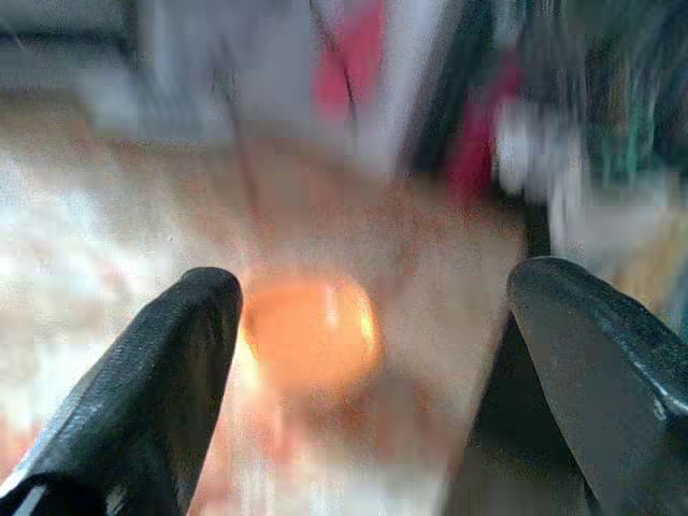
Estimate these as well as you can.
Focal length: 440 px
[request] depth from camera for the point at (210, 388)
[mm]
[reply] ~79mm.
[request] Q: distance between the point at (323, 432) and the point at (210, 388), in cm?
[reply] ~29.4cm.
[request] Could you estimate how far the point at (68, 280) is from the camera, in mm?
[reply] ~418mm.
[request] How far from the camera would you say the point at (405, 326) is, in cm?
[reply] ~48.7cm.
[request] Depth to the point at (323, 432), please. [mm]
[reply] ~349mm.
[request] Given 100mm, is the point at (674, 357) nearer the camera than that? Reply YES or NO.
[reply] YES.
